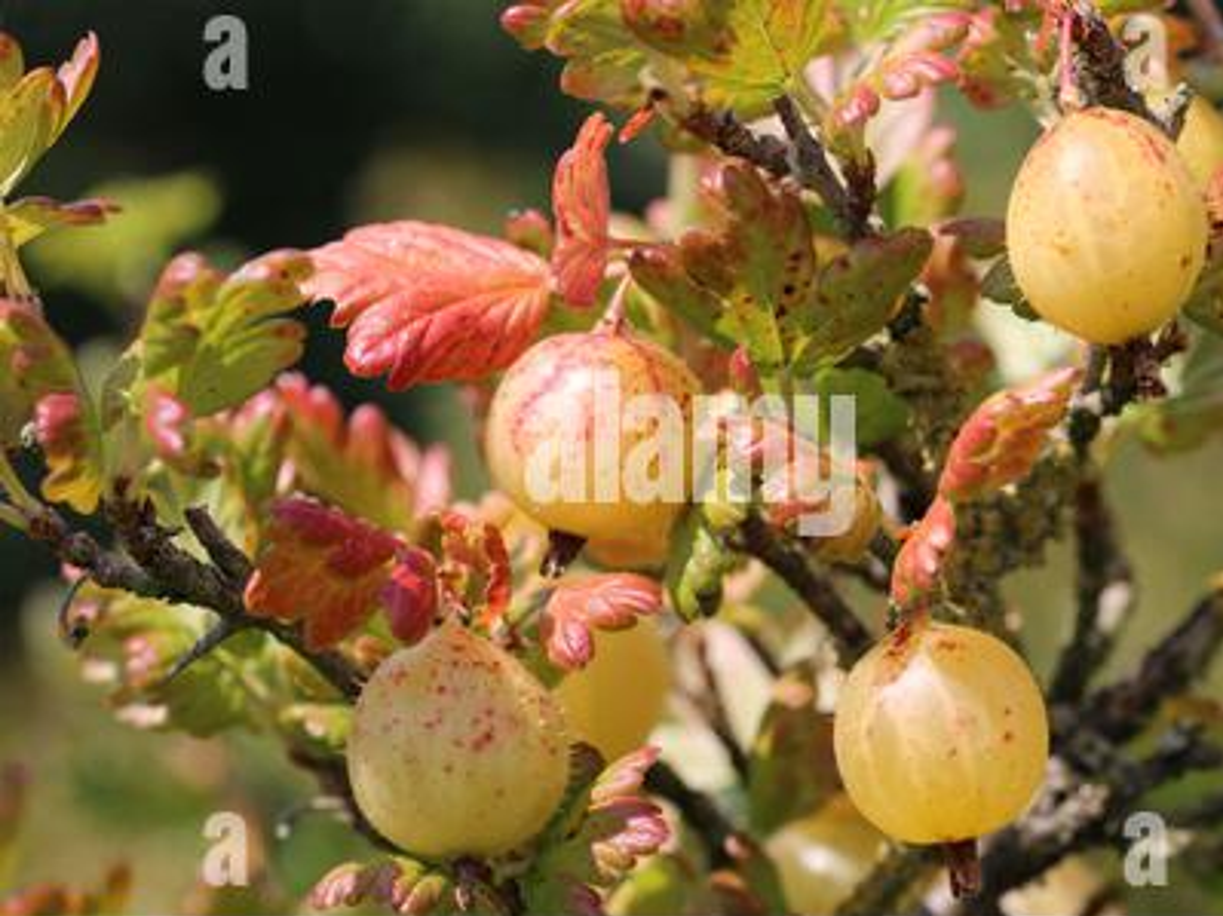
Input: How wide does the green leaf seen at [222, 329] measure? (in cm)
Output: 1.7
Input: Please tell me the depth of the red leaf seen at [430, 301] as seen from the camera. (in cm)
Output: 28.9
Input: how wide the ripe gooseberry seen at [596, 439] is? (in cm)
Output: 1.9
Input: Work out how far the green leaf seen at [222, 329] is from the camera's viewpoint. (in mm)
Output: 280
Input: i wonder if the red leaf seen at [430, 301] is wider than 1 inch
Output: No
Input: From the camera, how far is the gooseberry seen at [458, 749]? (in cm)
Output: 27.6
